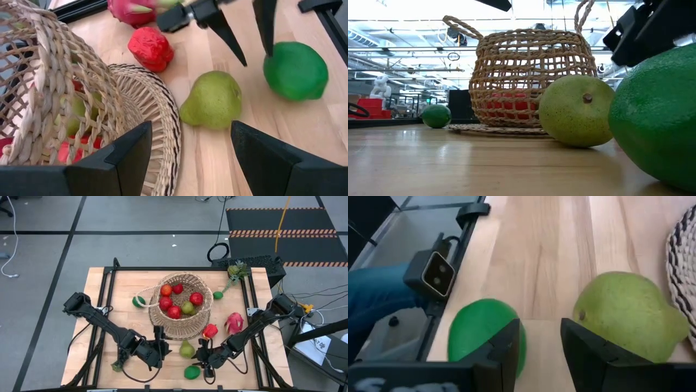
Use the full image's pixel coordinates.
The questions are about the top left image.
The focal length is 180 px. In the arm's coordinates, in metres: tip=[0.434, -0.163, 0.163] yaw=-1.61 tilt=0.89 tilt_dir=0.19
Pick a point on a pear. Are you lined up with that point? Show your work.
Pear: pixel (211, 101)
Going straight down, the gripper lands at: (215, 168)
Gap right in the picture ≈ 0.009 m, ignoring height (the point only appears left of the landing spot because of the viewpoint)
Gap up in the picture ≈ 0.068 m
Picture right, in the arm's axes = (cos(yaw), sin(yaw)) = (cos(-1.61), sin(-1.61)) = (-0.039, -0.999)
Picture up, in the arm's axes = (-sin(yaw), cos(yaw)) = (0.999, -0.039)
Move = gap right · picture right + gap up · picture up = 0.009 · (-0.039, -0.999) + 0.068 · (0.999, -0.039) = (0.068, -0.012) m
Goal = tip + move = (0.434, -0.163) + (0.068, -0.012) = (0.502, -0.175) m
Length of the move = √(0.068² + (-0.012)²) = 0.069 m
Lined up (within 0.02 m)? 0.069 ≥ 0.02, so no
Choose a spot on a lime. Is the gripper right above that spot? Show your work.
Lime: pixel (296, 71)
Going straight down, the gripper lands at: (215, 168)
Gap right in the picture ≈ 0.114 m
Gap up in the picture ≈ 0.098 m
Picture right, in the arm's axes = (cos(yaw), sin(yaw)) = (cos(-1.61), sin(-1.61)) = (-0.039, -0.999)
Picture up, in the arm's axes = (-sin(yaw), cos(yaw)) = (0.999, -0.039)
Move = gap right · picture right + gap up · picture up = 0.114 · (-0.039, -0.999) + 0.098 · (0.999, -0.039) = (0.093, -0.118) m
Goal = tip + move = (0.434, -0.163) + (0.093, -0.118) = (0.527, -0.281) m
Length of the move = √(0.093² + (-0.118)²) = 0.150 m
Lined up (within 0.02 m)? 0.150 ≥ 0.02, so no
